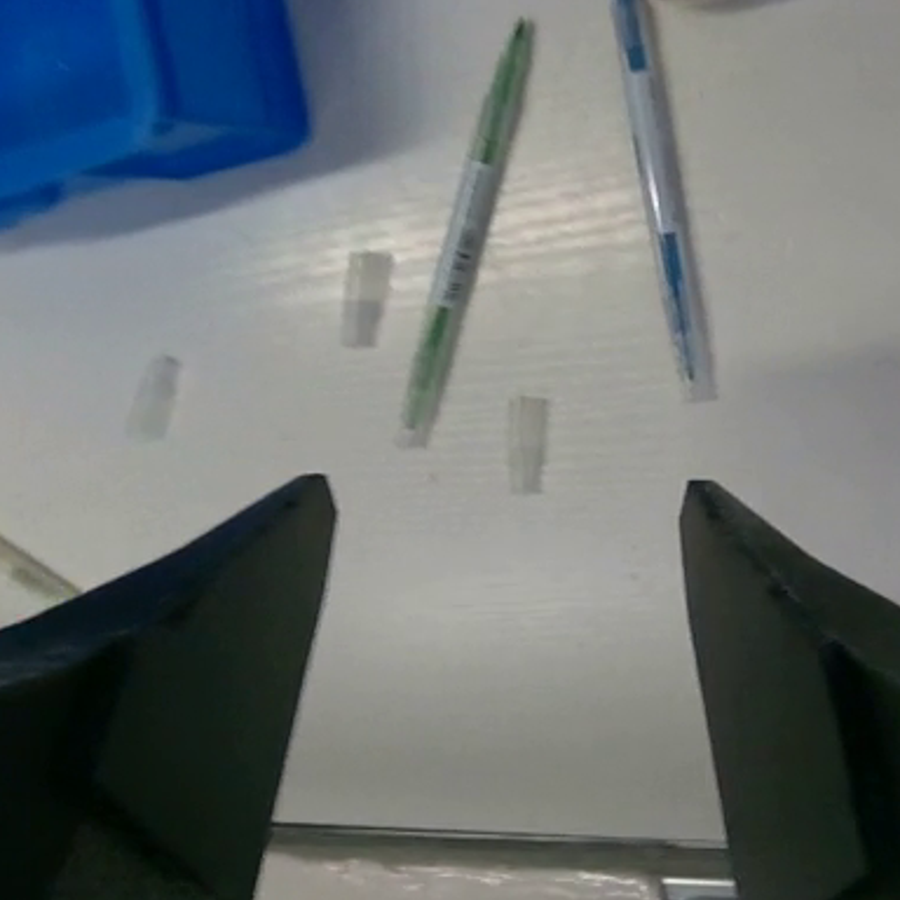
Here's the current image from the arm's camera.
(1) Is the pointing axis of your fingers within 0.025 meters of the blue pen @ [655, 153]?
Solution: Nope.
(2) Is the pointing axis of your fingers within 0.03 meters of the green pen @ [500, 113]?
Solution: Nope.
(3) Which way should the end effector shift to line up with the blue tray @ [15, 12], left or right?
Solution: left
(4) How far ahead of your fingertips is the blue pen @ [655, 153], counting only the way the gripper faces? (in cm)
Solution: 15.0
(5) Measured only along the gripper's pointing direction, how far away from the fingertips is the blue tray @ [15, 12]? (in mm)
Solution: 241
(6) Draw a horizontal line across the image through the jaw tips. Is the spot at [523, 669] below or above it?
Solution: Below.
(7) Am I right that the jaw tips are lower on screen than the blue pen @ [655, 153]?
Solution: Yep.
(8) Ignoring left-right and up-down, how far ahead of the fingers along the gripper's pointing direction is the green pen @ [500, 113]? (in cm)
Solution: 17.2
